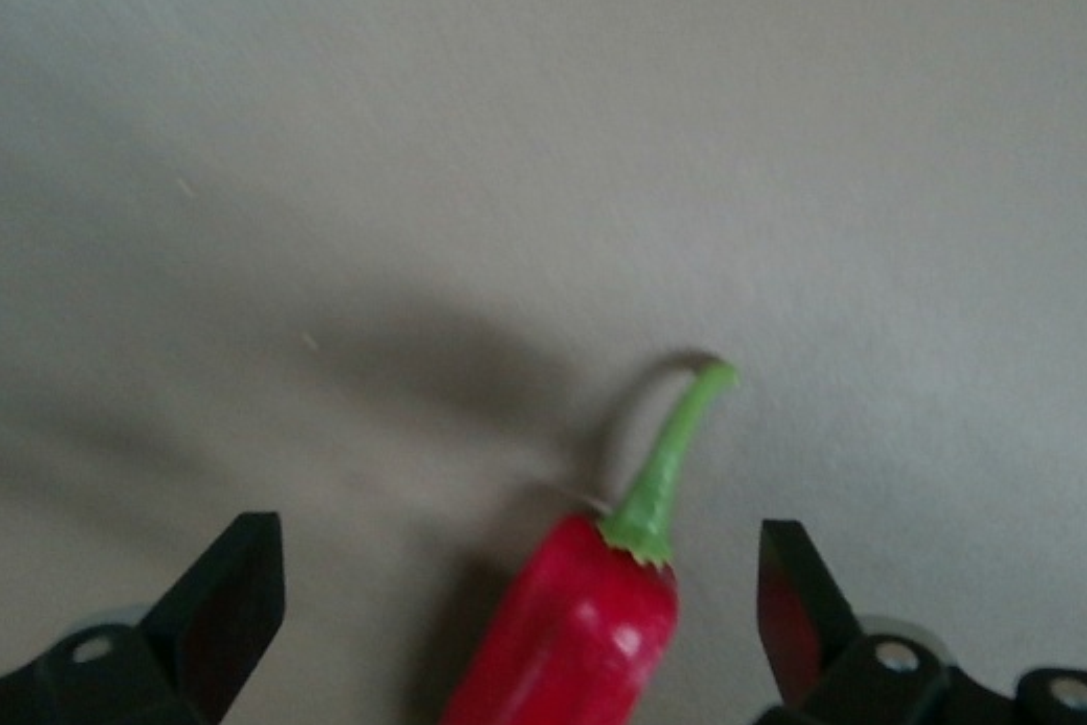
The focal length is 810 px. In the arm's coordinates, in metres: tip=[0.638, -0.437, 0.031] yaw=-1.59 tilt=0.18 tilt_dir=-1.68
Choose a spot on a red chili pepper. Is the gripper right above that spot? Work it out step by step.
Red chili pepper: pixel (588, 617)
Going straight down, the gripper lands at: (505, 500)
Error right in the image ≈ 0.015 m
Error up in the image ≈ -0.019 m
Image right, in the arm's axes = (cos(yaw), sin(yaw)) = (cos(-1.59), sin(-1.59)) = (-0.019, -1.000)
Image up, in the arm's axes = (-sin(yaw), cos(yaw)) = (1.000, -0.019)
Move = error right * image right + error up * image up = 0.015 * (-0.019, -1.000) + (-0.019) * (1.000, -0.019) = (-0.019, -0.015) m
Target = tip + move = (0.638, -0.437) + (-0.019, -0.015) = (0.619, -0.452) m
Distance to move = sqrt((-0.019)^2 + (-0.015)^2) = 0.024 m
Lined up (within 0.02 m)? 0.024 >= 0.02, so no
